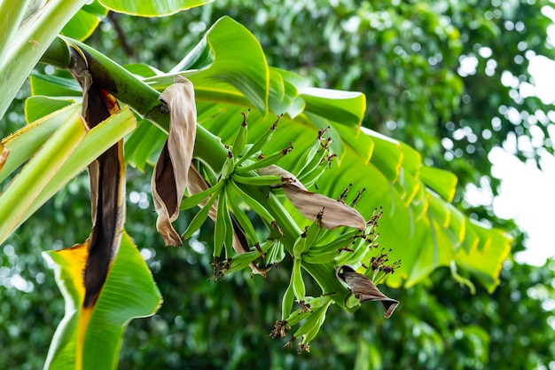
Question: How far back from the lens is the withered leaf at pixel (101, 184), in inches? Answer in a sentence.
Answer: From the lens, the withered leaf at pixel (101, 184) is about 66.7 in away.

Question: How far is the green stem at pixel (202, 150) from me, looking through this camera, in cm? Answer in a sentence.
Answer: The green stem at pixel (202, 150) appears at a camera distance of 176.1 cm.

